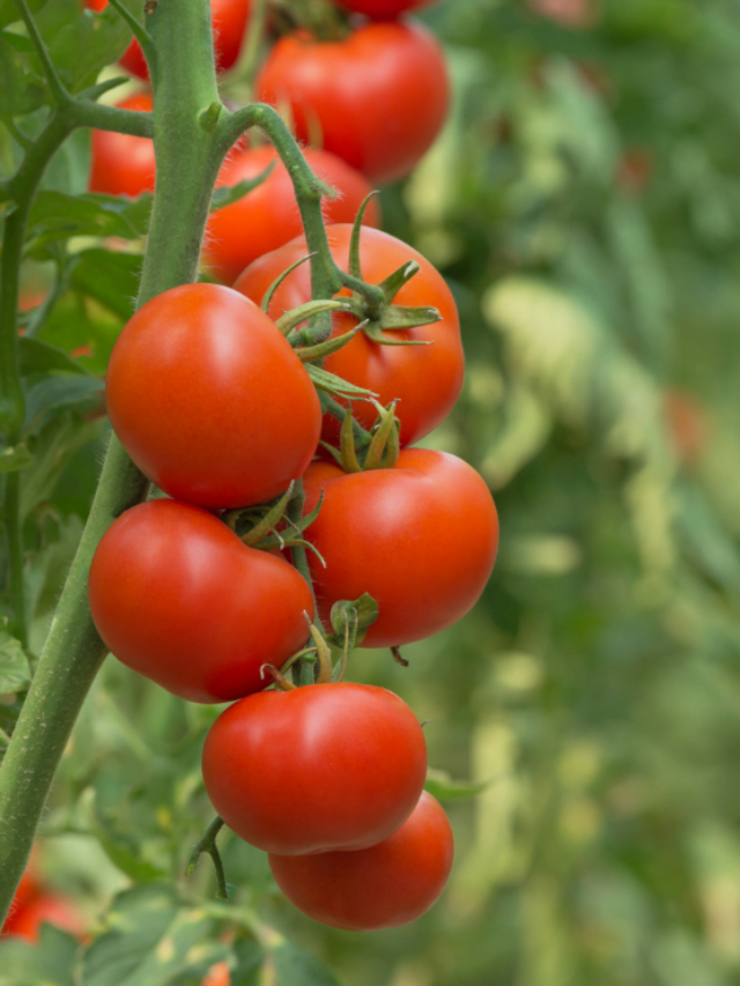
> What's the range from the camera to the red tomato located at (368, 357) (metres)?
0.499 metres
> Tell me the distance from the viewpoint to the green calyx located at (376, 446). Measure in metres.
0.497 metres
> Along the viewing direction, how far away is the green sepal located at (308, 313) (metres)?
0.468 metres
